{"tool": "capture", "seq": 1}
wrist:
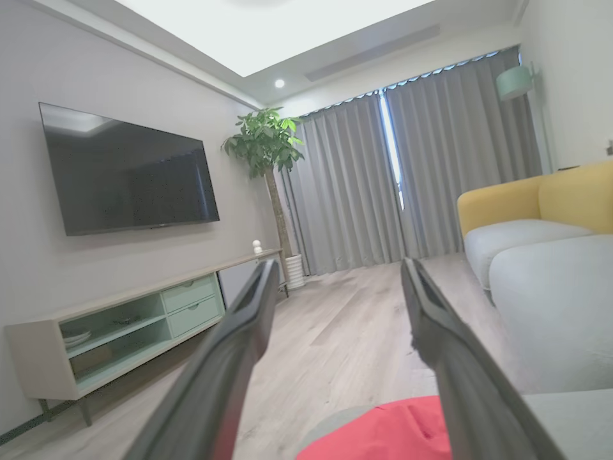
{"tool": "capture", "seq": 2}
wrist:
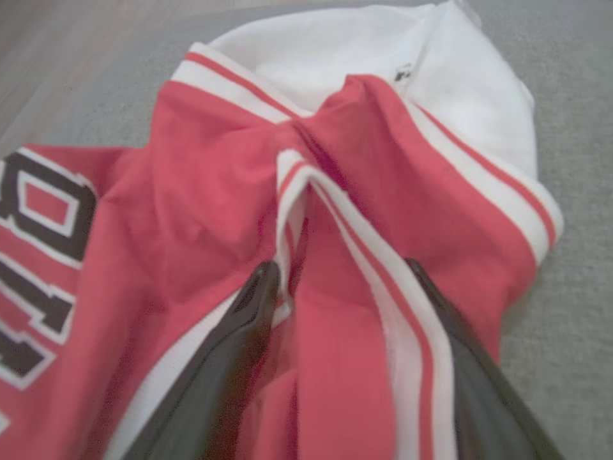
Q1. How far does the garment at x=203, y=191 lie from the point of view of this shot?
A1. 0.10 m

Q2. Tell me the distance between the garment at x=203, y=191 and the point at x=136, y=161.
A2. 0.03 m

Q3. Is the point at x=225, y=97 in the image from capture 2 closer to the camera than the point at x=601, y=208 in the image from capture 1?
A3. yes

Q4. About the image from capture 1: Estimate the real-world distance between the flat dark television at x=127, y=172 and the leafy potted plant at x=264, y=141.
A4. 1.44 m

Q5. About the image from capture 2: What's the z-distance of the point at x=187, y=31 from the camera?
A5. 0.21 m

